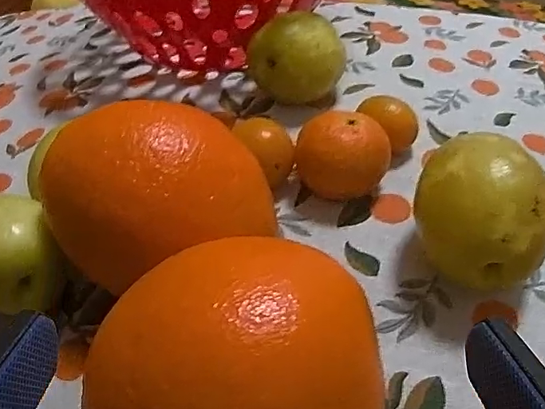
For a loop over y counting down from height-1 in top-left-origin pixel coordinates, which is reached first, the big orange at pixel (233,378) or the green apple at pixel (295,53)?
the big orange
Sorting objects by depth in ascending order, with depth measured from the camera, which comes last, the big orange at pixel (233,378) or the green apple?
the green apple
